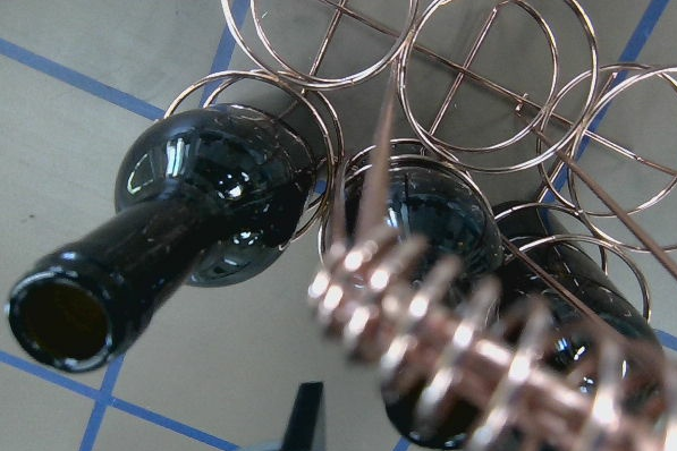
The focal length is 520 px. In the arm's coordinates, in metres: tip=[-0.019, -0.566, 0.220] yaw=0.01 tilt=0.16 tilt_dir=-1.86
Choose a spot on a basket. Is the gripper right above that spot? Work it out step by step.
Basket: at (329, 1)
Where the gripper would land: (397, 224)
Offset right in the image: about -0.044 m
Offset up in the image: about 0.147 m
Image right, in the arm's axes = (cos(yaw), sin(yaw)) = (cos(0.01), sin(0.01)) = (1.000, 0.010)
Image up, in the arm's axes = (-sin(yaw), cos(yaw)) = (-0.010, 1.000)
Move = offset right * image right + offset up * image up = -0.044 * (1.000, 0.010) + 0.147 * (-0.010, 1.000) = (-0.045, 0.147) m
Target = tip + move = (-0.019, -0.566) + (-0.045, 0.147) = (-0.064, -0.419) m
Length of the move = sqrt((-0.045)^2 + 0.147^2) = 0.154 m
Lined up (within 0.02 m)? 0.154 >= 0.02, so no
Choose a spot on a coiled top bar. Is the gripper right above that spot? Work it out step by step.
Coiled top bar: at (454, 341)
Where the gripper would land: (397, 224)
Offset right in the image: about 0.008 m
Offset up in the image: about 0.046 m (measured in the arm's xy plane; from this camera angle, the point appears below the landing spot)
Image right, in the arm's axes = (cos(yaw), sin(yaw)) = (cos(0.01), sin(0.01)) = (1.000, 0.010)
Image up, in the arm's axes = (-sin(yaw), cos(yaw)) = (-0.010, 1.000)
Move = offset right * image right + offset up * image up = 0.008 * (1.000, 0.010) + 0.046 * (-0.010, 1.000) = (0.008, 0.046) m
Target = tip + move = (-0.019, -0.566) + (0.008, 0.046) = (-0.011, -0.520) m
Length of the move = sqrt(0.008^2 + 0.046^2) = 0.047 m
Lined up (within 0.02 m)? 0.047 >= 0.02, so no
